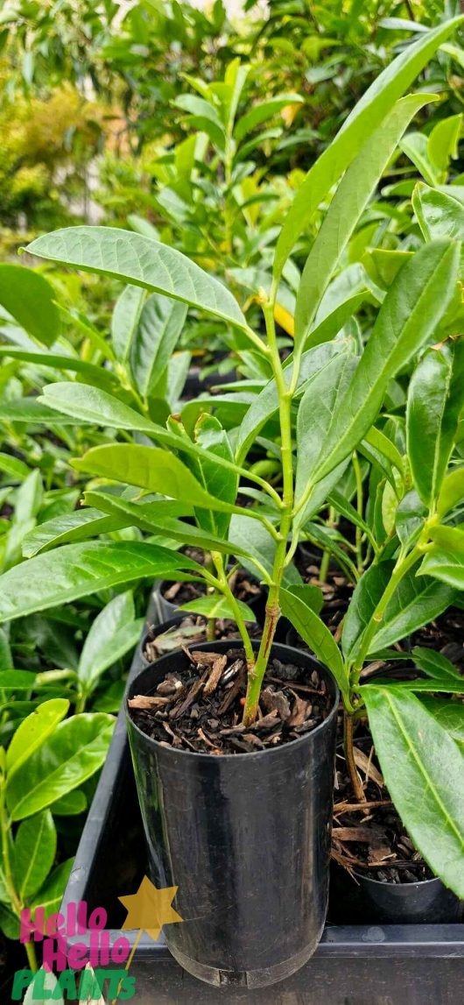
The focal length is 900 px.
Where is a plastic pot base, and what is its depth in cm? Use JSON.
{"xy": [246, 975], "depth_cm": 35.6}
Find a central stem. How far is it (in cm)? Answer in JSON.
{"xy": [282, 527], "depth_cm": 32.1}
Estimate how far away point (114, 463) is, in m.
0.271
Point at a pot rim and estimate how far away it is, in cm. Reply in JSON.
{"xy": [251, 752], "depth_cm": 33.3}
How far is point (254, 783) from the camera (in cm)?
32.3
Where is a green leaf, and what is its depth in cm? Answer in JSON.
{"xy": [348, 209], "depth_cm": 29.9}
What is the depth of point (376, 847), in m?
0.409
